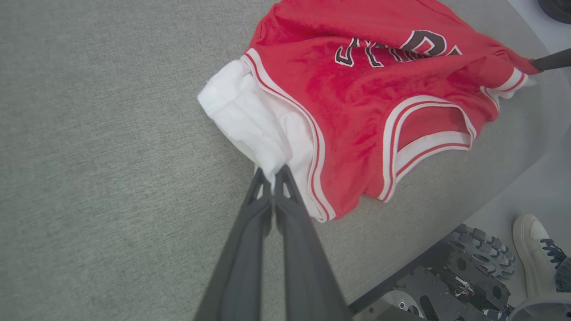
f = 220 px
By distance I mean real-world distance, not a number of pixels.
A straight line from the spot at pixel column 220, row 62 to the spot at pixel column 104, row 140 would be 4.5 in long.
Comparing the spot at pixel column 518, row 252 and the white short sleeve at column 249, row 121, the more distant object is the spot at pixel column 518, row 252.
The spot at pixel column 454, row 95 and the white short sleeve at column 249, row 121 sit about 10.1 in from each other.
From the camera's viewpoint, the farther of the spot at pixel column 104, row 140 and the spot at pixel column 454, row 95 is the spot at pixel column 454, row 95.
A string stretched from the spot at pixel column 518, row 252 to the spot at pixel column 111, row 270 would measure 39.3 in.
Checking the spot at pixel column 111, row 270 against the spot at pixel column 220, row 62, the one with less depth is the spot at pixel column 111, row 270.
